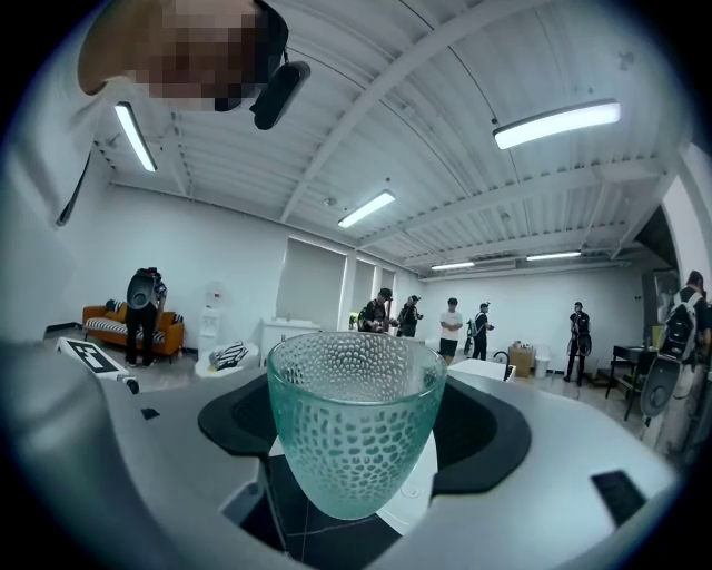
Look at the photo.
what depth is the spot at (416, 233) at 3.34 m
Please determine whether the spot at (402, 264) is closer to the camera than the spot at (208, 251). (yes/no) No
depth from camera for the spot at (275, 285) 3.14 m
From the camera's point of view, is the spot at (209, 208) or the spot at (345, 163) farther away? The spot at (209, 208)
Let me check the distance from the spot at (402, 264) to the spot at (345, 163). 3.57 m
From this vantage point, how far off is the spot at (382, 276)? 4.81 m
